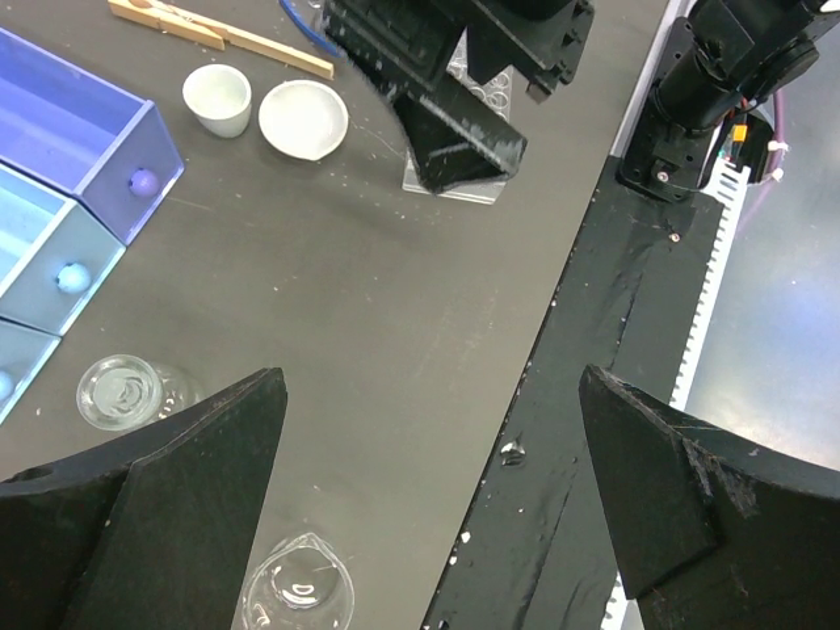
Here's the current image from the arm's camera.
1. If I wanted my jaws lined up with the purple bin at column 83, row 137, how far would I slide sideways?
Left 25.6 centimetres.
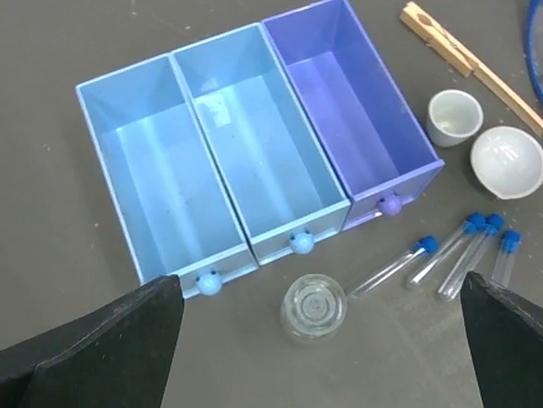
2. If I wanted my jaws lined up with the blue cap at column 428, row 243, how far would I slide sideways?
Right 9.0 centimetres.
